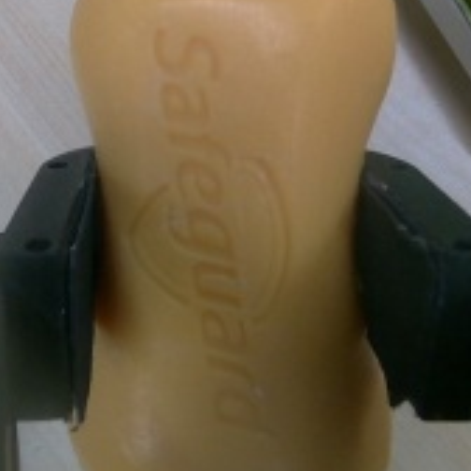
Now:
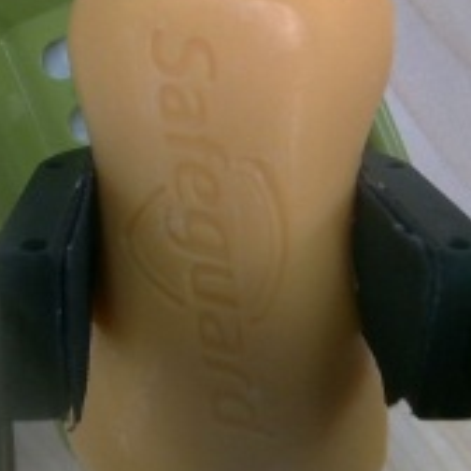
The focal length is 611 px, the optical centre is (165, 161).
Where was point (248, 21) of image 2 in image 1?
moved
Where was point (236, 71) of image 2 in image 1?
moved
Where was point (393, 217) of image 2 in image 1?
on the gripper
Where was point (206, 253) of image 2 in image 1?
moved
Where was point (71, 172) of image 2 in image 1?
on the gripper
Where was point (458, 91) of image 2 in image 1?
out of view
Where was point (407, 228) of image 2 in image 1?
on the gripper
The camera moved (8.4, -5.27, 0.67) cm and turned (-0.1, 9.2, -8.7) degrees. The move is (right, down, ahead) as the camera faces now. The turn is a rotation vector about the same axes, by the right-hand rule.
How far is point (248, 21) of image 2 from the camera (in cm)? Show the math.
In image 1: it moved, so can't triangulate
Depth by eye ≈ 7.1 cm
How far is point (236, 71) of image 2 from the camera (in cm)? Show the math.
In image 1: it moved, so can't triangulate
Depth by eye ≈ 7.2 cm
